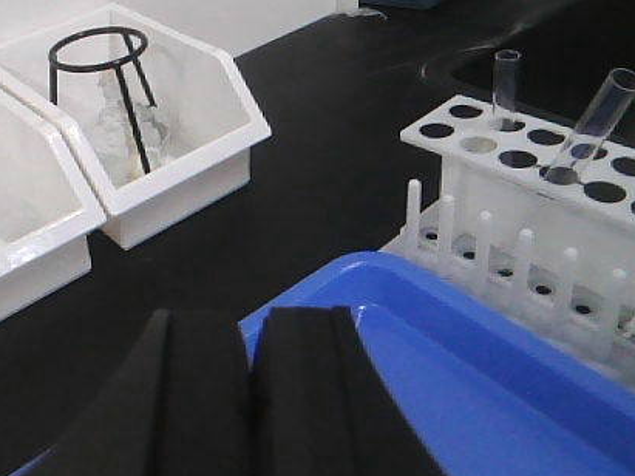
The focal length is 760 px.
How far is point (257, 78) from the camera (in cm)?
82.8
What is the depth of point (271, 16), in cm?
89.1
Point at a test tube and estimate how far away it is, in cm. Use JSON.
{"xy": [623, 84], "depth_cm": 40.3}
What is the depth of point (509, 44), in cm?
84.8
